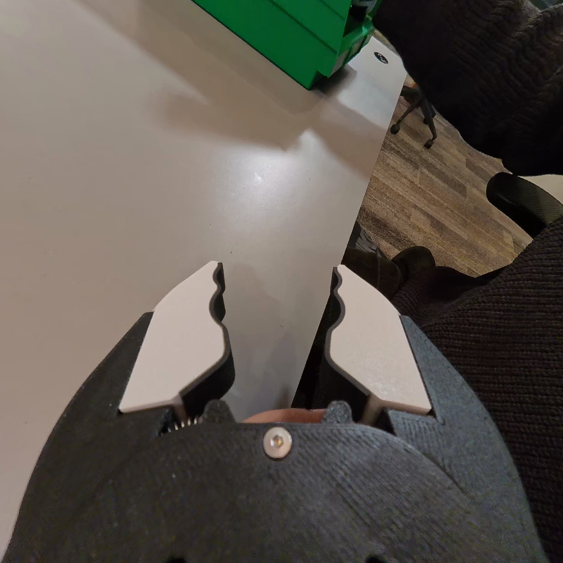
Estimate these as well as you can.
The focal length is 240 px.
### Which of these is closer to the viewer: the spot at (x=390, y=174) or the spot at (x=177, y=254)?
The spot at (x=177, y=254)

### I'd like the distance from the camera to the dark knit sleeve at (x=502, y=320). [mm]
185 mm

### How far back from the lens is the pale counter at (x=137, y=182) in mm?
176 mm

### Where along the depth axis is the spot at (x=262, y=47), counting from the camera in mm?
303 mm

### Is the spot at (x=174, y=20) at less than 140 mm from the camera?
No

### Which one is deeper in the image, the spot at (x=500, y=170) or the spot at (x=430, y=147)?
The spot at (x=500, y=170)

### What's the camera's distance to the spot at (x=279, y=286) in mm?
185 mm

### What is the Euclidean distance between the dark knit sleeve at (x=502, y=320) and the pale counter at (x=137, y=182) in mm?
299 mm

